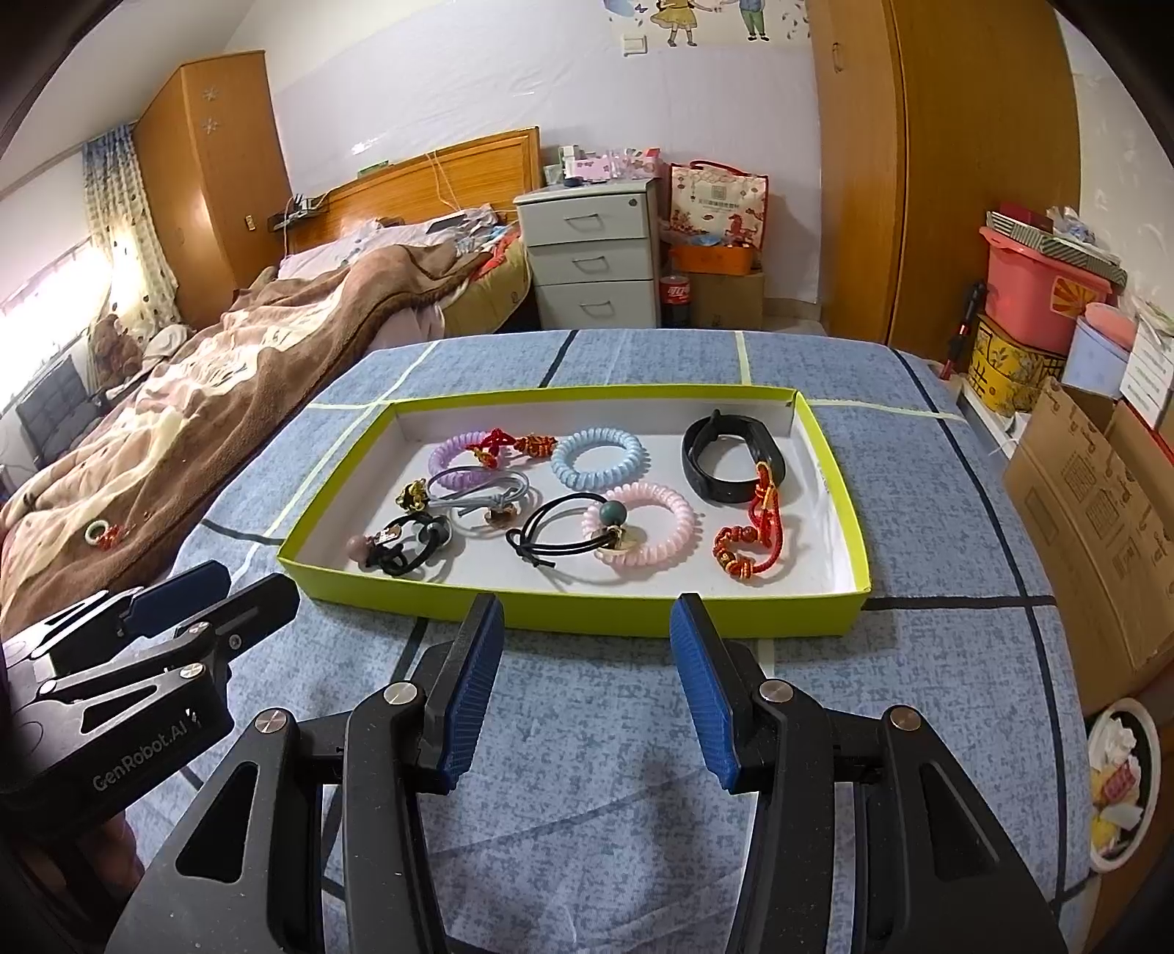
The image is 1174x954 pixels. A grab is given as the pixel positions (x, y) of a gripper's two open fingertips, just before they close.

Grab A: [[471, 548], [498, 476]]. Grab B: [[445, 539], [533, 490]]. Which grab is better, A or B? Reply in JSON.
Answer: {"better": "A", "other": "slips"}

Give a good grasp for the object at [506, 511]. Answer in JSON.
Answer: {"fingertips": [[481, 483], [501, 550]]}

